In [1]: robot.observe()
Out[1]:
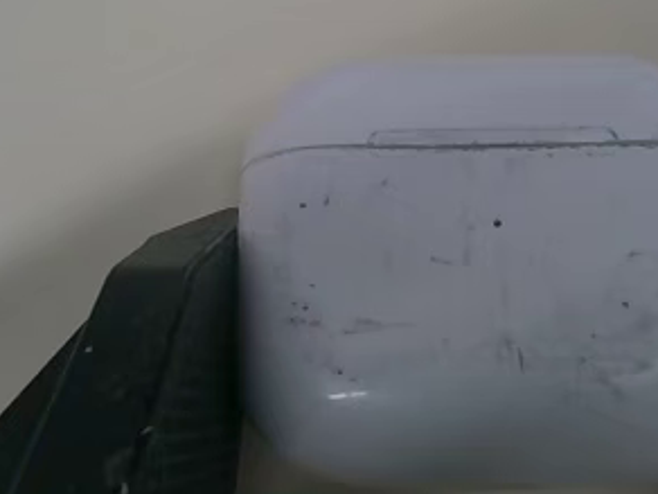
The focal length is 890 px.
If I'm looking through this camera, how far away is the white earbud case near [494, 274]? ~7.8 cm
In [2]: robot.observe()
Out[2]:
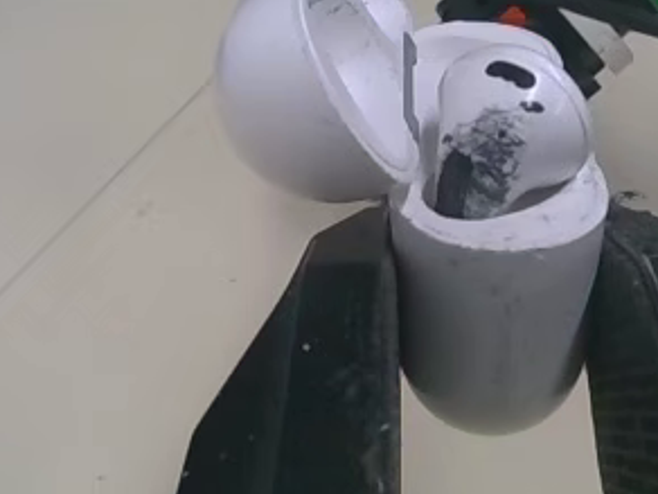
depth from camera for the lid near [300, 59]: ~8.8 cm
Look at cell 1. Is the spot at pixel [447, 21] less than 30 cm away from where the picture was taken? yes
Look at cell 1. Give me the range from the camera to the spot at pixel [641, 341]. ~7.5 cm
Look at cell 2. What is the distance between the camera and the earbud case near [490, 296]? ~7.7 cm
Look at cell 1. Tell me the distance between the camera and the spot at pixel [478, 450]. ~7.8 cm
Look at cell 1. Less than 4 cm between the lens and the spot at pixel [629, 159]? no
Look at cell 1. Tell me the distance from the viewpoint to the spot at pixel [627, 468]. ~7.8 cm
